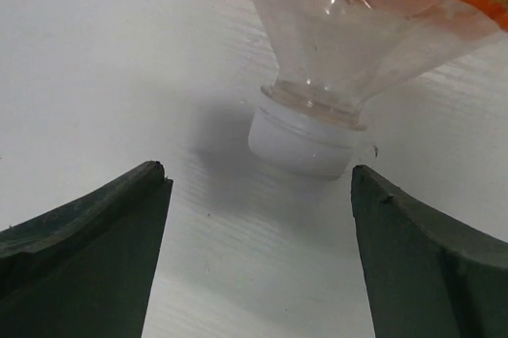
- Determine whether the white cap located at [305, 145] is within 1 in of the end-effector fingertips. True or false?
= false
